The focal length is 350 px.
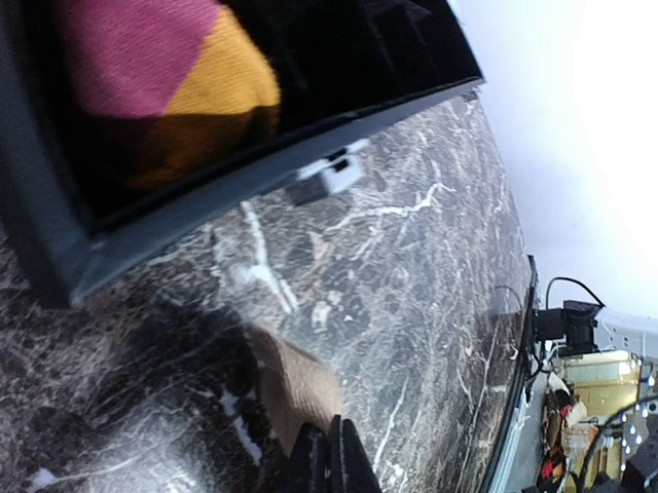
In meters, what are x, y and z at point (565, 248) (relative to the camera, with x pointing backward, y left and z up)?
(-0.692, -0.576, 0.000)

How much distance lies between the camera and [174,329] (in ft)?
0.391

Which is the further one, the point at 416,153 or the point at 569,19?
the point at 569,19

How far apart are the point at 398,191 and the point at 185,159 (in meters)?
0.204

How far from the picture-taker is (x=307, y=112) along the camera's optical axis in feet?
0.344

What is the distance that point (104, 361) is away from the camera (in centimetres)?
9.7

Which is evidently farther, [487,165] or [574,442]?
[574,442]

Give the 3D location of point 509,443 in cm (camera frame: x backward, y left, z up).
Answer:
(-41.6, -28.0, -29.0)

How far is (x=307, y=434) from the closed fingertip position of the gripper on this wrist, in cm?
1.5

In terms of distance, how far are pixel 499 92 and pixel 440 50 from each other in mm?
486

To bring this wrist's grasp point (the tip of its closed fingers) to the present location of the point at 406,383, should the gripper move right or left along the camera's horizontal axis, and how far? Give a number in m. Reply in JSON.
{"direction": "right", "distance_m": 0.057}

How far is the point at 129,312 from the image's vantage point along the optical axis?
0.352 feet

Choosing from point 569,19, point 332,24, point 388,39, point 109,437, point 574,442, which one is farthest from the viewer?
point 574,442

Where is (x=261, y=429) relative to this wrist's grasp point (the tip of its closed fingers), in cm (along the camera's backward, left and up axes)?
(-4.6, 2.8, -2.5)

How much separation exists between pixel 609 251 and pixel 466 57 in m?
0.664

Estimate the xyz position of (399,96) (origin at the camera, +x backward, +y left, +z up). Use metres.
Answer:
(-0.165, -0.040, 0.077)

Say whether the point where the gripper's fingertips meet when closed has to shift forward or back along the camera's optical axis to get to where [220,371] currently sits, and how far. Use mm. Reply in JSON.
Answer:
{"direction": "forward", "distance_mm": 37}

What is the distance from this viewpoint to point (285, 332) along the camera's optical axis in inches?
6.24

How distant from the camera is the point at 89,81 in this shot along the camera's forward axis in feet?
0.200

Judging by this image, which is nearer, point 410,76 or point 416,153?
point 410,76

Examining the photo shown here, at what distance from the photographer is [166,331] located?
0.116 metres

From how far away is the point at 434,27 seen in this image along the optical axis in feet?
0.874

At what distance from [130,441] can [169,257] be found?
6.9 centimetres

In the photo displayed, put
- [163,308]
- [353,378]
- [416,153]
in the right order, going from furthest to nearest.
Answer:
1. [416,153]
2. [353,378]
3. [163,308]

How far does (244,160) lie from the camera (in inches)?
2.44

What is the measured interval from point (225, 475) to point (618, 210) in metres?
0.848

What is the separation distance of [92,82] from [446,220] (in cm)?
31.7
